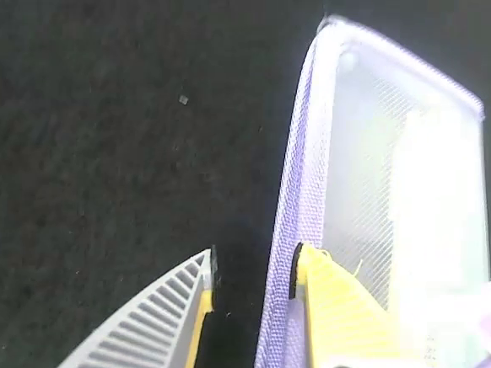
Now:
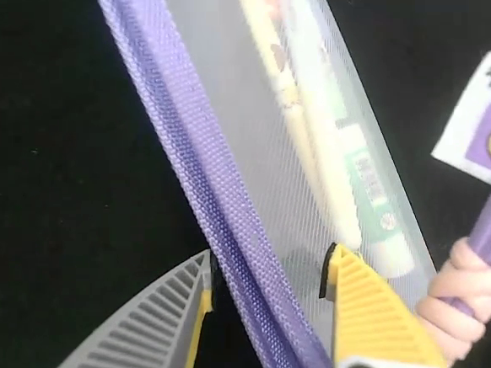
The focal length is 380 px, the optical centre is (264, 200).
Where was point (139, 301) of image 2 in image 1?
on the gripper
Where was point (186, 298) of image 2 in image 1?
on the gripper
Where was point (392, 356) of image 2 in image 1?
on the gripper
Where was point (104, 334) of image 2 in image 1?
on the gripper
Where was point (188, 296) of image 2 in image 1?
on the gripper
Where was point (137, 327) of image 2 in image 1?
on the gripper
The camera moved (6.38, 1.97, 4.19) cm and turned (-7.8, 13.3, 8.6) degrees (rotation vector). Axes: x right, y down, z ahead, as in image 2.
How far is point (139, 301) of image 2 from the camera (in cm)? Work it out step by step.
Match in image 1: it moves with the camera, so can't triangulate
Estimated depth ~ 10.3 cm
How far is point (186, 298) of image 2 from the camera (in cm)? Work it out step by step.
Match in image 1: it moves with the camera, so can't triangulate
Estimated depth ~ 11.0 cm
